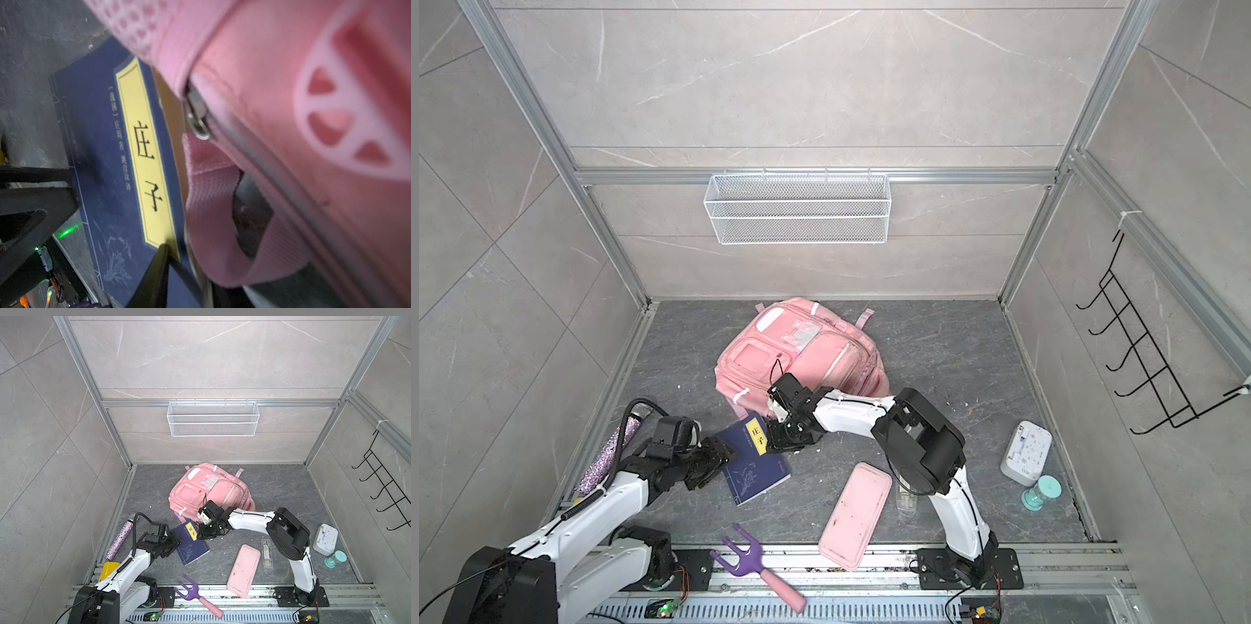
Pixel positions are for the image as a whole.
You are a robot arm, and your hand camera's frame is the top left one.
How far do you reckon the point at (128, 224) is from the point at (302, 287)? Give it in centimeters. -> roughly 10.0 centimeters
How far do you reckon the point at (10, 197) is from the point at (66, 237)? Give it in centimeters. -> roughly 16.7 centimeters
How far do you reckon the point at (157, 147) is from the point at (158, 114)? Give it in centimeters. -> roughly 1.5 centimeters
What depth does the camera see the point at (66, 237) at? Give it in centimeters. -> roughly 21.5 centimeters
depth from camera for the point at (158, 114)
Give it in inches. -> roughly 3.1 inches
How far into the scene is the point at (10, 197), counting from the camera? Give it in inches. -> roughly 3.5 inches
